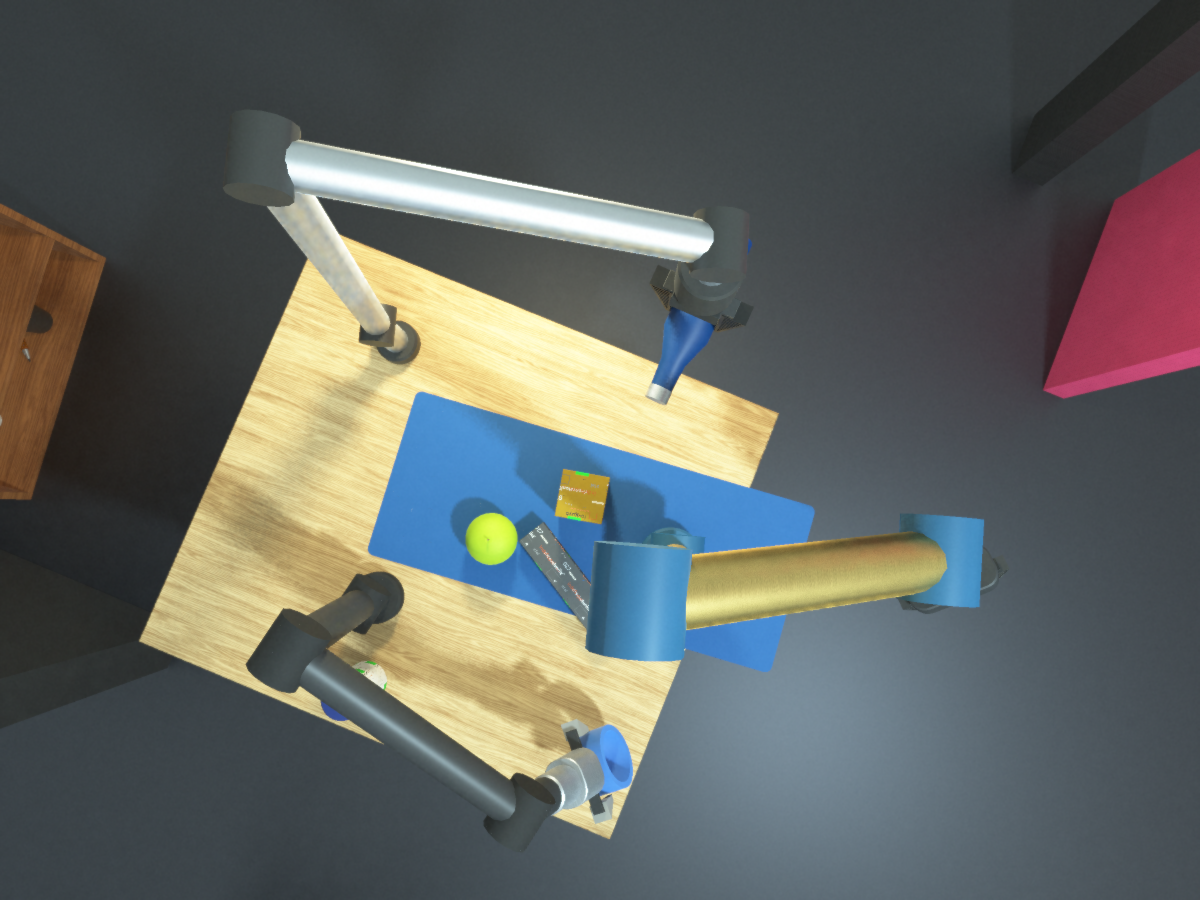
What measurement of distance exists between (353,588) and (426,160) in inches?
54.23

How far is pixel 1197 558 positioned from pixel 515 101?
6.842ft

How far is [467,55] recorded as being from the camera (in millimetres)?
2329

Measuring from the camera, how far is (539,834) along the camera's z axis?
2.193 metres

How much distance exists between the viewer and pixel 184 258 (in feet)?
7.513

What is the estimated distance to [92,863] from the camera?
2186 mm

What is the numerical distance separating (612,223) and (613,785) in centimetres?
85.7

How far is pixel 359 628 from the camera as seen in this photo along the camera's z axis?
4.322ft

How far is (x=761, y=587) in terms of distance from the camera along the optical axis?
762 millimetres

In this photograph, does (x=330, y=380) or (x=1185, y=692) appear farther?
(x=1185, y=692)

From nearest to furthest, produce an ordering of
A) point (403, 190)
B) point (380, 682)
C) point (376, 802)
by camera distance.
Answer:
point (403, 190) < point (380, 682) < point (376, 802)

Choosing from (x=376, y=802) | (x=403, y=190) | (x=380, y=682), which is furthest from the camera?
(x=376, y=802)

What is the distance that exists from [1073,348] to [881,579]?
167.0 cm

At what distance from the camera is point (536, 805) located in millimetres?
1072

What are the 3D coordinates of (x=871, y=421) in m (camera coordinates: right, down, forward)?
(0.688, -0.072, 2.265)

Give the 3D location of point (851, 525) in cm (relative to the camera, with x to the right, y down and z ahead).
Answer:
(63.2, 19.0, 224.7)

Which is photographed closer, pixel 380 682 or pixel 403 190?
pixel 403 190

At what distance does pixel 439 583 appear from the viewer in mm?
1459

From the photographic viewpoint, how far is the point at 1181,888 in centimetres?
218.8

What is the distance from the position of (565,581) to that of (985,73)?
183.4 cm

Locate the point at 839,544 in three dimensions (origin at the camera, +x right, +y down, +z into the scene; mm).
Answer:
(223, 88, 834)

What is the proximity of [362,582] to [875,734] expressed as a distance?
145.8cm

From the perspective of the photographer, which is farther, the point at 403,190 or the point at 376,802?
the point at 376,802
